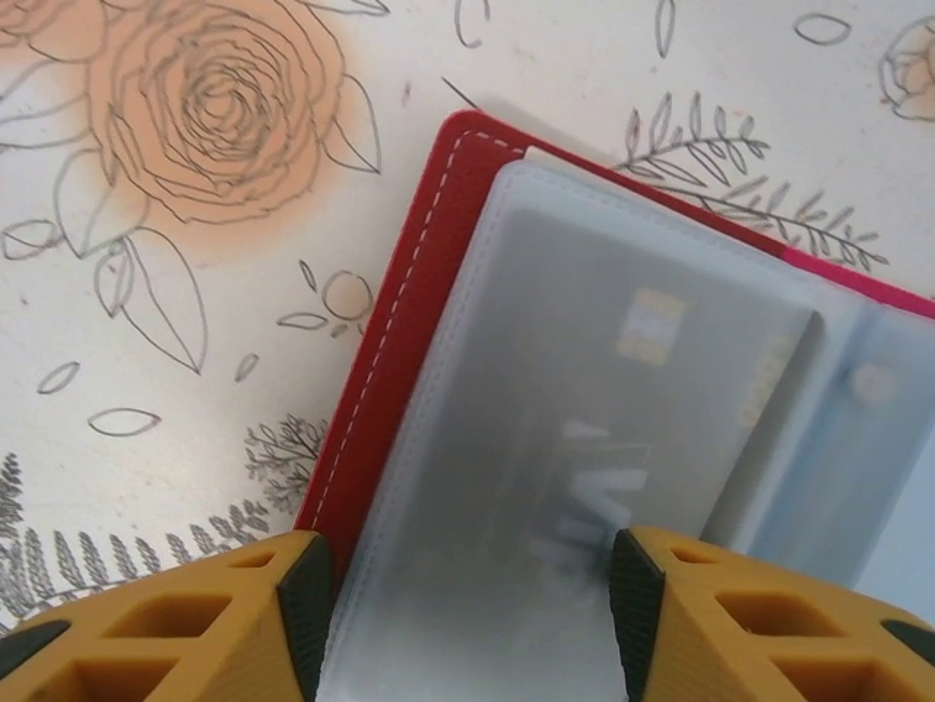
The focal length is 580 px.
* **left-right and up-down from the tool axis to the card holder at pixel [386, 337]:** 14 millimetres to the left and 31 millimetres up
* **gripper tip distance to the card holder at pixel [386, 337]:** 39 millimetres
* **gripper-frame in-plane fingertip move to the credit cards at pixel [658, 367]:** 30 millimetres to the right and 28 millimetres up
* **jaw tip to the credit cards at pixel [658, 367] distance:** 43 millimetres
